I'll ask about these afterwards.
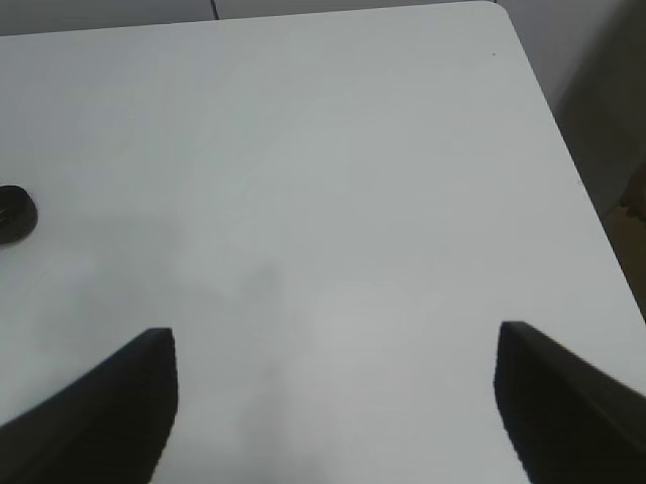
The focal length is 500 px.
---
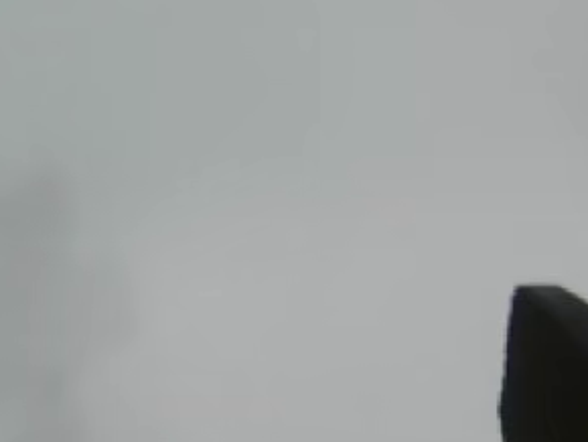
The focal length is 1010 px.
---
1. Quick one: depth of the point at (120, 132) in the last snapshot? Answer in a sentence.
It's roughly 41.3 centimeters from the lens.
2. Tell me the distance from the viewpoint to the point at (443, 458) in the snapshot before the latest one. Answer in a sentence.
I'd say 32.2 centimeters.
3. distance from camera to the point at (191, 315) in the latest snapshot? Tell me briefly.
Maybe 37.8 centimeters.
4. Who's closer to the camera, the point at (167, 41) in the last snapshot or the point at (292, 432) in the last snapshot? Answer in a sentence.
It's the point at (292, 432) in the last snapshot.
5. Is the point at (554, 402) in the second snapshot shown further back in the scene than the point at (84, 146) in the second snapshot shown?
no
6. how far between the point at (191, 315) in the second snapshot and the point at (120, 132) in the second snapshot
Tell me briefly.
Around 8.6 centimeters.
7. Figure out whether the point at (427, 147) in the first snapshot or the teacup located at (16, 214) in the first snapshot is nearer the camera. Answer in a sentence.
That's the teacup located at (16, 214) in the first snapshot.
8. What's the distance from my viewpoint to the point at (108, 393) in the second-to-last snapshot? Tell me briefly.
Looks like 8.8 centimeters.
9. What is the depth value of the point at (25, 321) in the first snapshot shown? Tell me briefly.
Approximately 37.5 centimeters.
